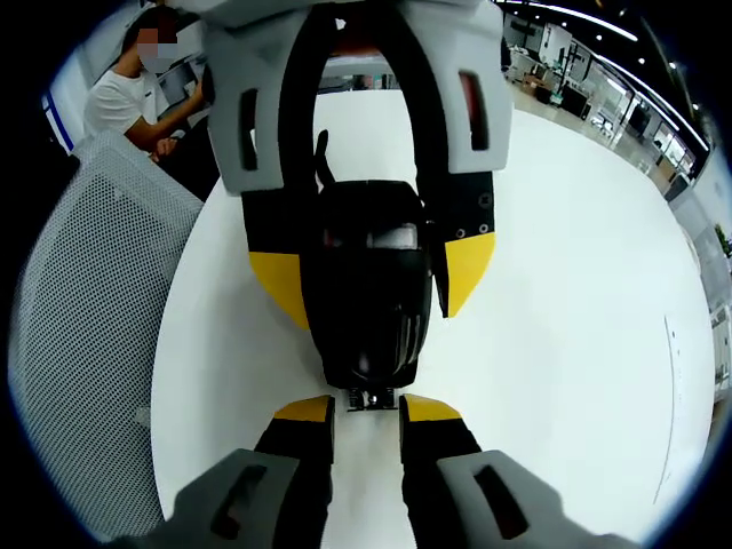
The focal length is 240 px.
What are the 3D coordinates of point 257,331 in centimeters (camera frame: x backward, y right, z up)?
(-14.5, -7.4, -3.2)

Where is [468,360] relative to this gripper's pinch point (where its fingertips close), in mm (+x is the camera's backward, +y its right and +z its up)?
(-8, 56, 14)

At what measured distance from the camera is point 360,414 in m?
0.122

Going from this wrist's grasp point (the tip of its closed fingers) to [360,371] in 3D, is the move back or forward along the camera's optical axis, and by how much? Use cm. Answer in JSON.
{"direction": "back", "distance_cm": 4.0}

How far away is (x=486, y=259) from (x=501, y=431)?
10.9 cm

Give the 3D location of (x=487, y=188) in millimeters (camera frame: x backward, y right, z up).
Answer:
(-70, 40, 32)

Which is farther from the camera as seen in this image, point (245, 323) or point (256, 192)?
point (245, 323)

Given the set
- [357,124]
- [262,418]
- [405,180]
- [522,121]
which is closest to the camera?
[262,418]

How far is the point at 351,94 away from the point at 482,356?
16.55 inches

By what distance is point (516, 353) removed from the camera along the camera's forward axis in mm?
133

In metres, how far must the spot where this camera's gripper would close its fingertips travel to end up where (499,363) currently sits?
0.078

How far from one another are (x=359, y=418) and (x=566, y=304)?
0.175 meters

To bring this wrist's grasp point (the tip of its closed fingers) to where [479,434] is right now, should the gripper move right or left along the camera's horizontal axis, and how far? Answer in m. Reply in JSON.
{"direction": "right", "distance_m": 0.061}

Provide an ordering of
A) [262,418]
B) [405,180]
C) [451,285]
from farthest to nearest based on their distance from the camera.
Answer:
[405,180]
[262,418]
[451,285]

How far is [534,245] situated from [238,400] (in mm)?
252

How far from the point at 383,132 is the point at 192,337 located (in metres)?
0.285

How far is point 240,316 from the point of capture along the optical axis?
5.87 inches

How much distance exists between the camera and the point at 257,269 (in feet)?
0.283

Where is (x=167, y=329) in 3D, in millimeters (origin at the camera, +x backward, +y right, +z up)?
(-143, -166, -39)

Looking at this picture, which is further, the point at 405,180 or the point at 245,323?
the point at 405,180

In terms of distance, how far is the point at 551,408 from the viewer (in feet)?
0.370

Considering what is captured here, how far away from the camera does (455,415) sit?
0.261ft

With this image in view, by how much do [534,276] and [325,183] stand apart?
19.5 centimetres

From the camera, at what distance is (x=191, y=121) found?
608 millimetres

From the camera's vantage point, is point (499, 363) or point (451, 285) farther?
point (499, 363)

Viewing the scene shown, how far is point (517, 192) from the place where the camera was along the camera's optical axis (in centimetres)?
19.9

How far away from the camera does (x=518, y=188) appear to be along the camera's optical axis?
0.203m
